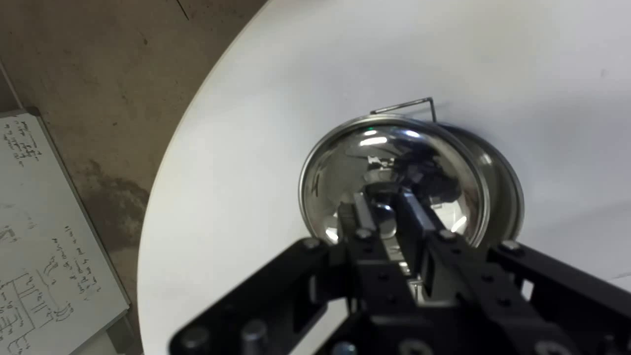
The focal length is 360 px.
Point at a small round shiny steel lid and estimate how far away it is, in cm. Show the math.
Position in the image: (384, 148)
Endpoints: (301, 177), (485, 180)
Size in pixels = sqrt((485 - 301)^2 + (180 - 177)^2) = 184 px
Physical size ≈ 9.4 cm
Distance = focal length * physical size / size in pixels = 360 * 9.4 / 184 = 18.4 cm
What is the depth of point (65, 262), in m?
1.506
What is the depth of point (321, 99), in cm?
24.6
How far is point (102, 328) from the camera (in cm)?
163.9
